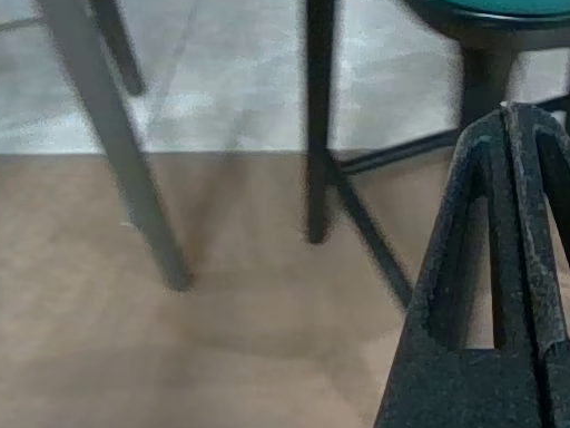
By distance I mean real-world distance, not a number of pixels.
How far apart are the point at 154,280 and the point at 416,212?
1.172 feet

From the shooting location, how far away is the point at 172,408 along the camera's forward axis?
2.838 ft

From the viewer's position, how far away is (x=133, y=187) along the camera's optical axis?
826 millimetres

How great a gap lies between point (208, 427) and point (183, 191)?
368 millimetres

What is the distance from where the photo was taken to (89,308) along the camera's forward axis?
971 mm

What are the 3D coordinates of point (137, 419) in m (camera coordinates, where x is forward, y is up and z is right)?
(0.864, -0.224, -0.154)

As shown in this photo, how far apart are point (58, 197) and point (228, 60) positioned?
0.368 m

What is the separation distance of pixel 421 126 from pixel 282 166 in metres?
0.228

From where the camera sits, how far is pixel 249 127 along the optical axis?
116.2cm

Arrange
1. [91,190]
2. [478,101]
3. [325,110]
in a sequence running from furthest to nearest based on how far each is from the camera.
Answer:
[91,190], [325,110], [478,101]

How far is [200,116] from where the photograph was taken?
119.7 cm

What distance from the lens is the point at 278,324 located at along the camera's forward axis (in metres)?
0.914

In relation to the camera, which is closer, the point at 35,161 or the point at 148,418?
the point at 148,418

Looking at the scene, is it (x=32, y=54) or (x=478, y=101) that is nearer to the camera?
(x=478, y=101)

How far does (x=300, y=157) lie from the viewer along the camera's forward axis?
1.106 meters

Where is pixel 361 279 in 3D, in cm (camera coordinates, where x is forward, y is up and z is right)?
(94.2, -8.4, 10.1)

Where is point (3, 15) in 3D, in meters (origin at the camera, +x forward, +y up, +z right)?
(1.458, 0.375, -0.511)

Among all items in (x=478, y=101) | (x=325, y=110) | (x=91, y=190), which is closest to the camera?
(x=478, y=101)

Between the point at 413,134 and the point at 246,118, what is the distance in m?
0.268

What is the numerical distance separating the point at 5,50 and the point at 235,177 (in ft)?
1.770

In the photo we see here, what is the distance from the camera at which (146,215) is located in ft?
2.820

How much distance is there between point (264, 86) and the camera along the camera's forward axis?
1226mm

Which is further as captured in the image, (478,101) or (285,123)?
(285,123)
